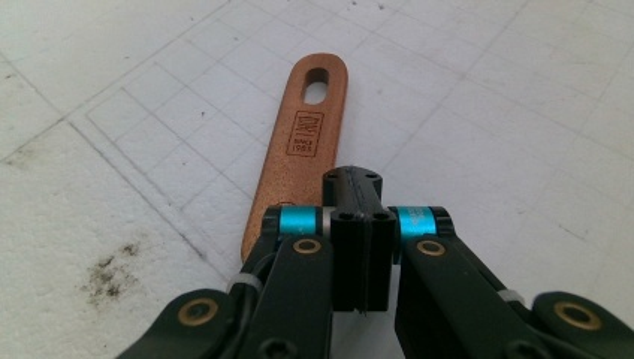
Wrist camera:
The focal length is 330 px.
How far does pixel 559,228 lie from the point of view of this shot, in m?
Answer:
Pixel 559,228 sits about 0.106 m away.
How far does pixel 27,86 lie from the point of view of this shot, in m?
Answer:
Pixel 27,86 sits about 0.154 m away.
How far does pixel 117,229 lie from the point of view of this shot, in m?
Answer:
Pixel 117,229 sits about 0.116 m away.
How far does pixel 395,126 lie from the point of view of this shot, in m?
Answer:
Pixel 395,126 sits about 0.129 m away.
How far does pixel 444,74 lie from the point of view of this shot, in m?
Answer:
Pixel 444,74 sits about 0.141 m away.
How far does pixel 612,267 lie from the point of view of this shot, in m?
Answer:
Pixel 612,267 sits about 0.099 m away.
